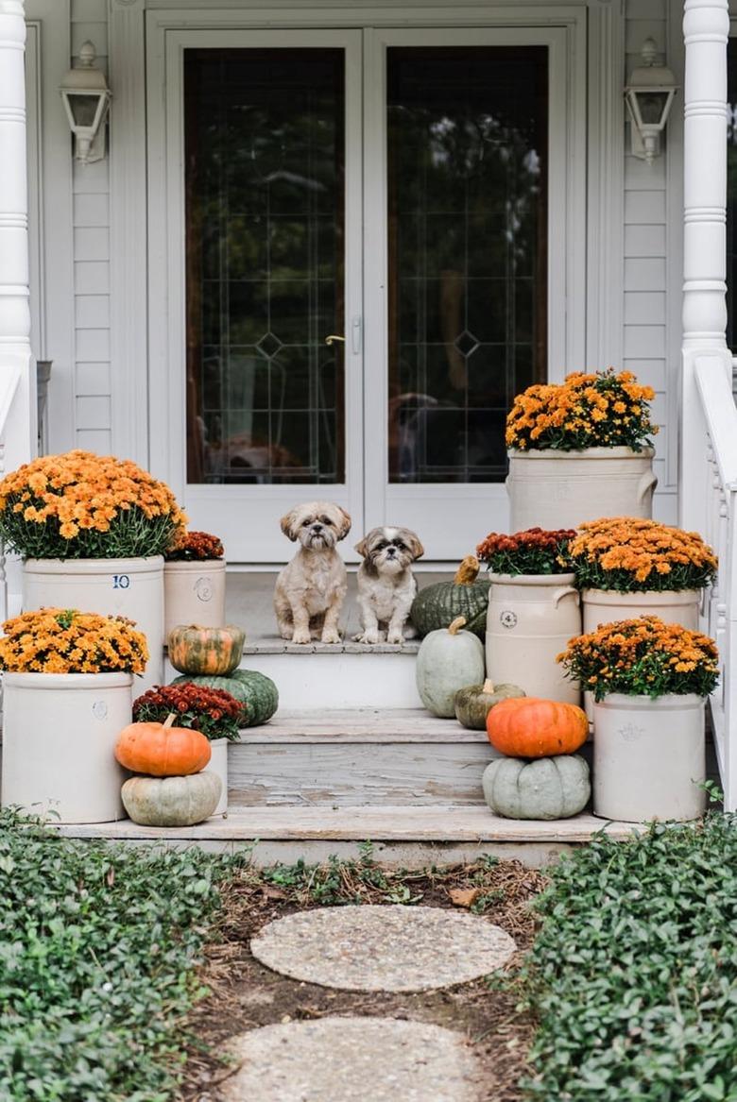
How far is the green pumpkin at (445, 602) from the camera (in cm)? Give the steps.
Edges: (474, 556), (474, 634)
Real span ≈ 27.2 cm
Span in the image = 634 − 556 = 78 px
Focal length ≈ 1530 px
Distance from the camera = focal length × real span / span in the image = 1530 × 27.2 / 78 = 533.5 cm
